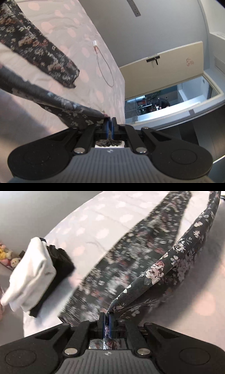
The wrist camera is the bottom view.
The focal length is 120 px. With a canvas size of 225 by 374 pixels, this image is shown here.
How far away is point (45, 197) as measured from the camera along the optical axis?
48.32 inches

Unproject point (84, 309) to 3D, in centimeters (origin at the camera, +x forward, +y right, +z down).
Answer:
(37.2, -8.9, 8.5)

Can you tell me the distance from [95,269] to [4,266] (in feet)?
6.300

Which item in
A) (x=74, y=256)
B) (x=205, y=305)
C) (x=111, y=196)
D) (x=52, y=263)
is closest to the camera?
(x=205, y=305)

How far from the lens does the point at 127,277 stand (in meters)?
0.361

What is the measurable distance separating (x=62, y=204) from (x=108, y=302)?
1764mm

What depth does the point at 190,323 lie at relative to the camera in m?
0.241

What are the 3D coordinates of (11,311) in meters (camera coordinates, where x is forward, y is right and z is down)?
(1.116, -1.256, 0.359)

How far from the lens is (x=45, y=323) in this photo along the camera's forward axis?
454 millimetres

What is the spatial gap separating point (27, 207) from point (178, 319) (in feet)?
6.623

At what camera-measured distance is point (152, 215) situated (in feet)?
1.476

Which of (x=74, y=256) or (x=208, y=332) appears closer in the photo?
(x=208, y=332)

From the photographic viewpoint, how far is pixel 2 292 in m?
1.101

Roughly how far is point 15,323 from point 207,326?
1.677 metres

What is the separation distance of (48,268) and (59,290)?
13.1 cm

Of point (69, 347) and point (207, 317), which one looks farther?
point (207, 317)

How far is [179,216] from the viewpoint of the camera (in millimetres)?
393

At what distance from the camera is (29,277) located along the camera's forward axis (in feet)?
1.173

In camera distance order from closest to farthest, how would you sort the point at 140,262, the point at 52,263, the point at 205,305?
1. the point at 205,305
2. the point at 140,262
3. the point at 52,263

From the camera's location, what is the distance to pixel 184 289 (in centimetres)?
28.3

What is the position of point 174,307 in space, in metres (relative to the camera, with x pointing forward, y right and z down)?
(0.279, 0.156, 0.063)

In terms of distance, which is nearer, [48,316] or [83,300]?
[83,300]

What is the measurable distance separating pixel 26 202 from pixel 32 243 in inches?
56.13
